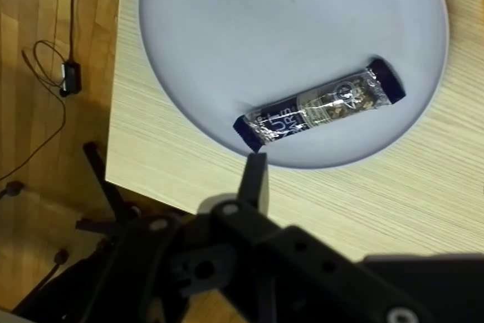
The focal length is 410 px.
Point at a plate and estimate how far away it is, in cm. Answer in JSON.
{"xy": [276, 1], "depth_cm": 33.6}
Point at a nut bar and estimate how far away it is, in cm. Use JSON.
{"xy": [365, 91], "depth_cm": 35.3}
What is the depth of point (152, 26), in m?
0.363
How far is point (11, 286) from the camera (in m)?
2.369
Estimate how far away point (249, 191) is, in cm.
12.6
